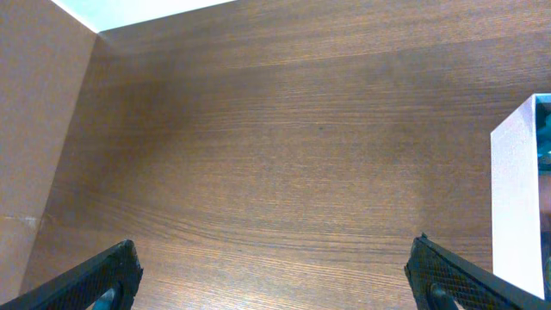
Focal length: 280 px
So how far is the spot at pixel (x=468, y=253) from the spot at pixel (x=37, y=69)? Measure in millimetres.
approximately 734mm
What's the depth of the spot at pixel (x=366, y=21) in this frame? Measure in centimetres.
approximately 40.2cm
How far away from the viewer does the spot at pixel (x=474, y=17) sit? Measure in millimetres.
approximately 350mm
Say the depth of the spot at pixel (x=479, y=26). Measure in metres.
approximately 0.345m
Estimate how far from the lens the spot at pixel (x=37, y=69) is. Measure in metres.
approximately 0.517m
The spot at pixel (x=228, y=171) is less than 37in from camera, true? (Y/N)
Y
